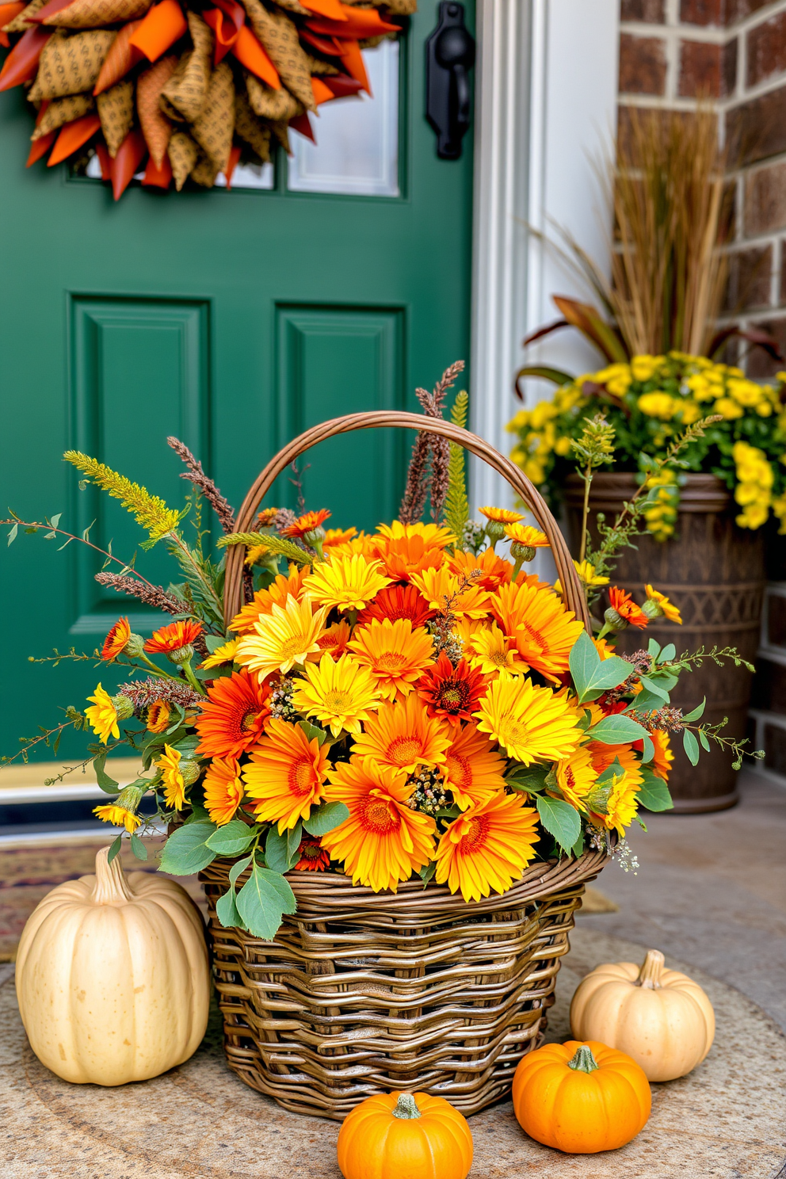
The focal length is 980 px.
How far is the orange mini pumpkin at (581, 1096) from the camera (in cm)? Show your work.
Edges: (512, 1096), (651, 1096)
True size ≈ 11.2 cm
Size in pixels = 651 - 512 = 139 px
Distance from the camera = focal length · true size / size in pixels = 980 · 11.2 / 139 = 79.0 cm
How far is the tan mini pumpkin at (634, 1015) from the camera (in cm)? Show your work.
Edges: (584, 977), (710, 1047)
True size ≈ 13.3 cm
Size in pixels = √((710 - 584)² + (1047 - 977)²) = 144 px
Distance from the camera = focal length · true size / size in pixels = 980 · 13.3 / 144 = 90.5 cm
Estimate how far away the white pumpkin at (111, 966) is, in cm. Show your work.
Edges: (105, 847), (105, 1085)
True size ≈ 20.9 cm
Size in pixels = 1085 - 847 = 238 px
Distance from the camera = focal length · true size / size in pixels = 980 · 20.9 / 238 = 86.1 cm
